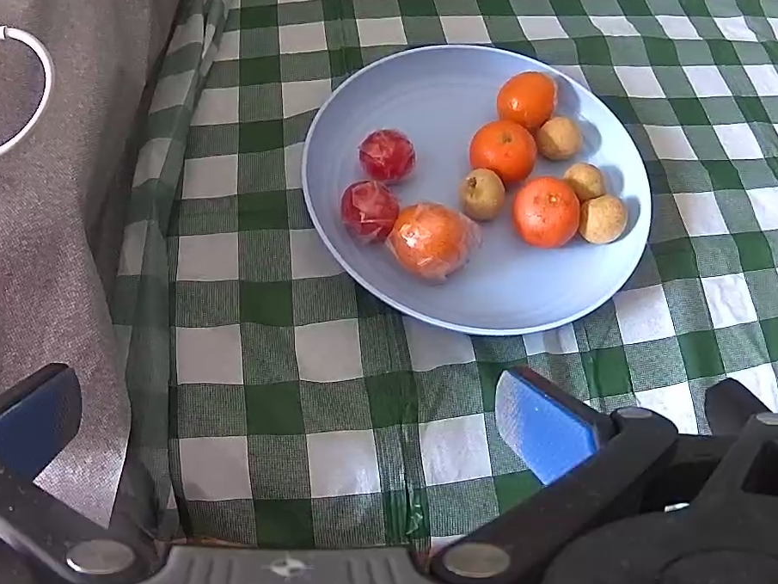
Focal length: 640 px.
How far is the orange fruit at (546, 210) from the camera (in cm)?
32.9
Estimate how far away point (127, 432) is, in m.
0.26
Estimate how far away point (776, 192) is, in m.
0.33
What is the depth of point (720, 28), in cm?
41.9
